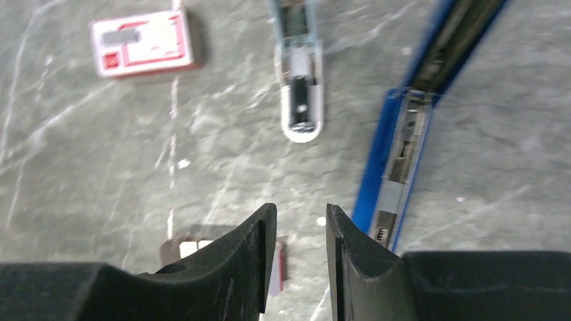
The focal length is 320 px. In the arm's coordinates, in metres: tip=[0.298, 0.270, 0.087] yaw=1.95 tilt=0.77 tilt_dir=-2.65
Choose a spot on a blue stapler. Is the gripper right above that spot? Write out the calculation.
Blue stapler: at (464, 17)
Where the gripper would land: (317, 186)
Error right in the picture ~ 0.069 m
Error up in the picture ~ 0.084 m
Picture right, in the arm's axes = (cos(yaw), sin(yaw)) = (cos(1.95), sin(1.95)) = (-0.370, 0.929)
Picture up, in the arm's axes = (-sin(yaw), cos(yaw)) = (-0.929, -0.370)
Move = error right * picture right + error up * picture up = 0.069 * (-0.370, 0.929) + 0.084 * (-0.929, -0.370) = (-0.104, 0.033) m
Goal = tip + move = (0.298, 0.270) + (-0.104, 0.033) = (0.194, 0.303) m
Distance to move = sqrt((-0.104)**2 + 0.033**2) = 0.109 m
Lined up (within 0.02 m)? 0.109 >= 0.02, so no
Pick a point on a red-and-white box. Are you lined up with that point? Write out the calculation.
Red-and-white box: at (141, 43)
Where the gripper would land: (317, 186)
Error right in the picture ~ -0.117 m
Error up in the picture ~ 0.098 m
Picture right, in the arm's axes = (cos(yaw), sin(yaw)) = (cos(1.95), sin(1.95)) = (-0.370, 0.929)
Picture up, in the arm's axes = (-sin(yaw), cos(yaw)) = (-0.929, -0.370)
Move = error right * picture right + error up * picture up = -0.117 * (-0.370, 0.929) + 0.098 * (-0.929, -0.370) = (-0.048, -0.145) m
Goal = tip + move = (0.298, 0.270) + (-0.048, -0.145) = (0.250, 0.125) m
Distance to move = sqrt((-0.048)**2 + (-0.145)**2) = 0.153 m
Lined up (within 0.02 m)? 0.153 >= 0.02, so no
